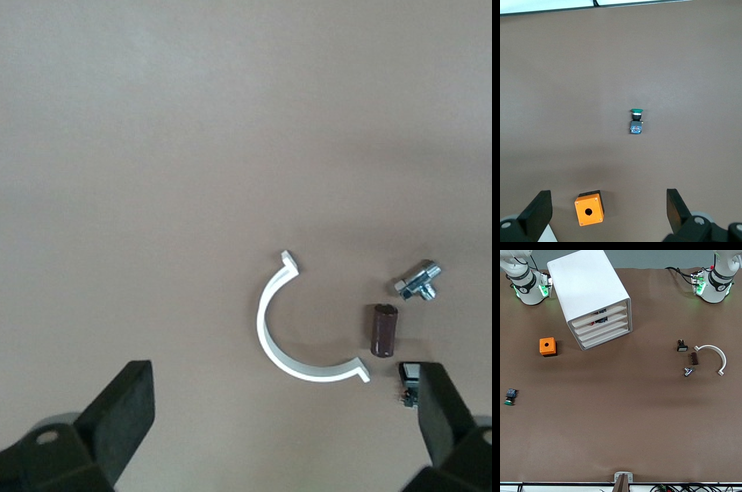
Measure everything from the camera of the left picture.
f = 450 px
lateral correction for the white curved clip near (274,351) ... 4 centimeters left.
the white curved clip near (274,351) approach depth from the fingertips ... 40 centimeters.
